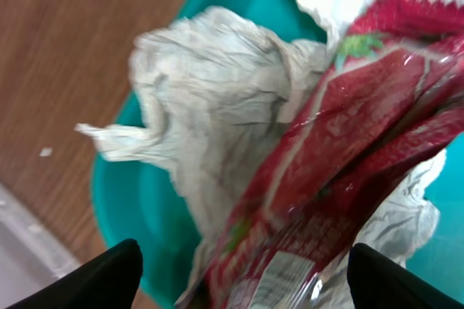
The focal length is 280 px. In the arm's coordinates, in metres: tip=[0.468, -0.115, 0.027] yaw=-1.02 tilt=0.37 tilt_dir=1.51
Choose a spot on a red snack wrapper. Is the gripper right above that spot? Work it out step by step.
Red snack wrapper: at (402, 94)
Where the gripper would land: (243, 254)
Error right in the picture ≈ 0.042 m
Error up in the picture ≈ 0.054 m
Picture right, in the arm's axes = (cos(yaw), sin(yaw)) = (cos(-1.02), sin(-1.02)) = (0.523, -0.852)
Picture up, in the arm's axes = (-sin(yaw), cos(yaw)) = (0.852, 0.523)
Move = error right × picture right + error up × picture up = 0.042 × (0.523, -0.852) + 0.054 × (0.852, 0.523) = (0.068, -0.008) m
Target = tip + move = (0.468, -0.115) + (0.068, -0.008) = (0.536, -0.123) m
Length of the move = √(0.068² + (-0.008)²) = 0.068 m
Lined up (within 0.02 m)? 0.068 ≥ 0.02, so no
